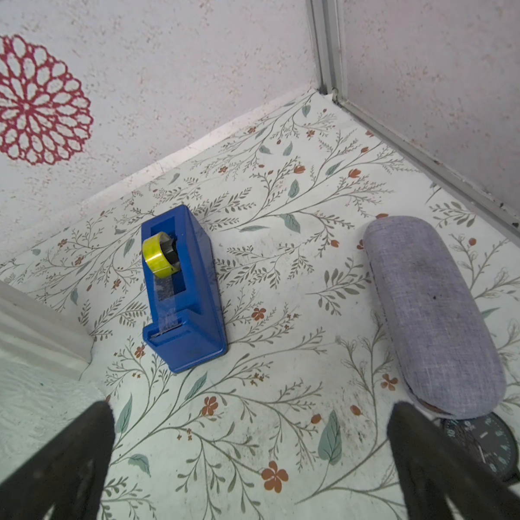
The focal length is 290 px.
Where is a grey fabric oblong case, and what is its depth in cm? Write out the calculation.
Pixel: (429, 310)
Edges: (395, 216), (469, 418)
Apparent span = √((469 - 395)² + (418 - 216)²) = 215 px
Physical span ≈ 15.3 cm
Depth = focal length · physical span / apparent span = 290 · 15.3 / 215 = 20.6 cm
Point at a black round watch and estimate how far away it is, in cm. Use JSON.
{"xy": [484, 444], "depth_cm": 18.1}
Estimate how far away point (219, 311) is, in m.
0.297
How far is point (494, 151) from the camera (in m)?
0.309
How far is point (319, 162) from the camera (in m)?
0.392
